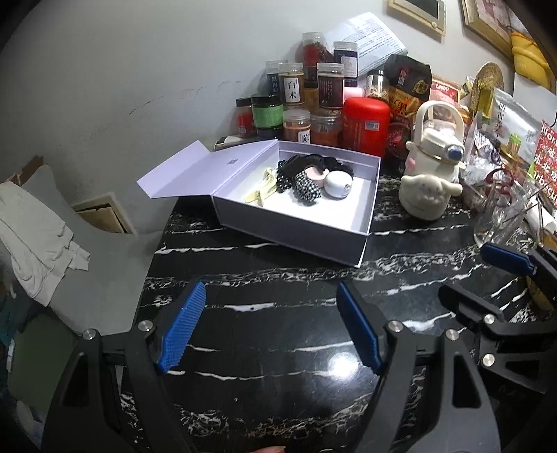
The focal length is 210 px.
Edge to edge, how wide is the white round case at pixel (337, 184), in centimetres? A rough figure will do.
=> About 5 centimetres
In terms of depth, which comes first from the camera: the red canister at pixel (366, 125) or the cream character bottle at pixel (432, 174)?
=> The cream character bottle
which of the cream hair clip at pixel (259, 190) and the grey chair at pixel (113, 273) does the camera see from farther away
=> The grey chair
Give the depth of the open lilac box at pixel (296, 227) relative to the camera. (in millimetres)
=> About 266 millimetres
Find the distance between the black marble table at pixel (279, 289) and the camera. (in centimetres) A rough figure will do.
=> About 25 centimetres
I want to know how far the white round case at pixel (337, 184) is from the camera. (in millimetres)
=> About 343 millimetres
